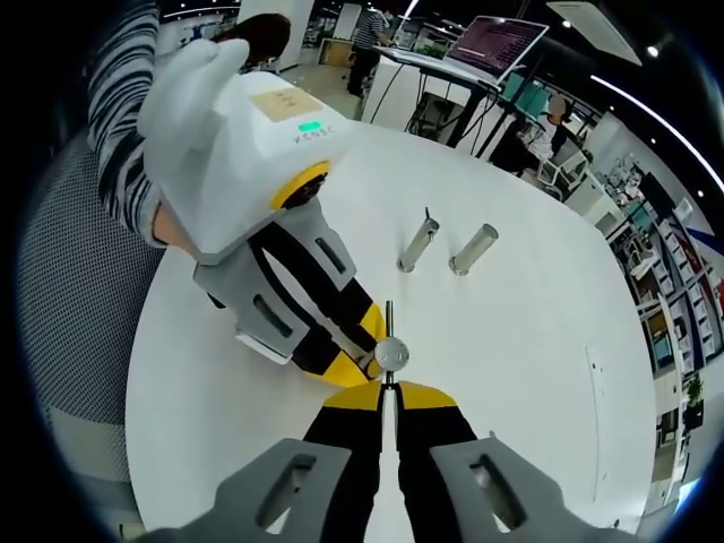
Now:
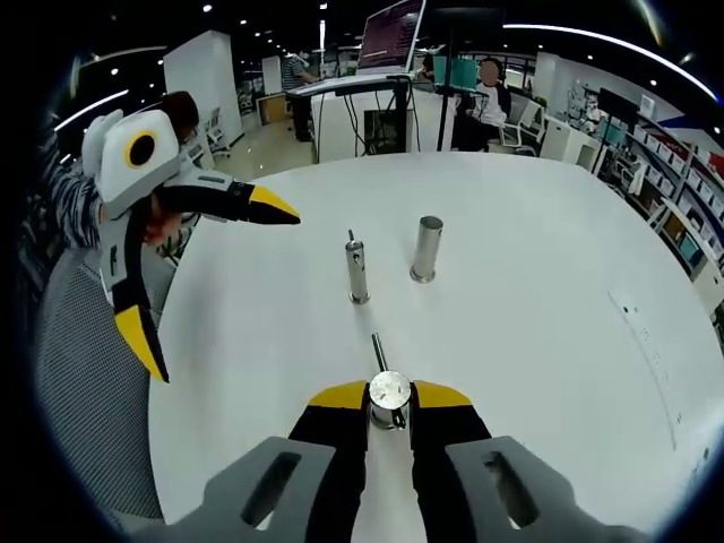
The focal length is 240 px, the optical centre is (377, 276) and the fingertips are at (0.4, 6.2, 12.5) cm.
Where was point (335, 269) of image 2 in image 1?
[386, 230]
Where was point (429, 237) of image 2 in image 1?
[483, 242]
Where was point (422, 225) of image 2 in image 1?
[483, 230]
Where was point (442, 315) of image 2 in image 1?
[466, 308]
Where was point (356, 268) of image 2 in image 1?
[423, 242]
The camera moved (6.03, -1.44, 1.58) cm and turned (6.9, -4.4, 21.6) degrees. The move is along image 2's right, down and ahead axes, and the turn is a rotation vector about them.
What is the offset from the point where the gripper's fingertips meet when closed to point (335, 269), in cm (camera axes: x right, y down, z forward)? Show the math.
In image 1: (386, 230)
Lens distortion: small
With the camera's turn undone = (386, 230) rotated by (-6.9, 4.4, -21.6) degrees = (392, 255)
Disparity in x = 392 − 335 = 57 px
Pixels from centre = 392 − 377 = 15 px
Depth = (focal length × move right − pixels from centre × move ahead) ÷ disparity = (240 × 6.03 − 15 × 1.58) ÷ 57 = (1447.2 − 23.7) ÷ 57 = 1423.5 ÷ 57 = 25.0 cm
Right of the camera = (x − centre x) × depth ÷ focal length = (335 − 377) × 25.0 ÷ 240 = -4.4 cm
Down from the camera = (y − centre y) × depth ÷ focal length = (269 − 276) × 25.0 ÷ 240 = -0.7 cm
Offset = (right, down, depth) − fingertips = (-4.4, -0.7, 25.0) − (0.4, 6.2, 12.5) = (-4.8, -6.9, 12.5) cm
Between the fingers? no
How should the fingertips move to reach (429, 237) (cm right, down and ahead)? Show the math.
In image 1: (483, 242)
Lens distortion: too large to triangulate
Depth ≈ 19.1 cm
Right of the camera ≈ 4.3 cm
Down from the camera ≈ -3.2 cm
Offset = (right, down, depth) − fingertips = (4.3, -3.2, 19.1) − (0.4, 6.2, 12.5) = (3.9, -9.4, 6.6) cm
Between the fingers? no
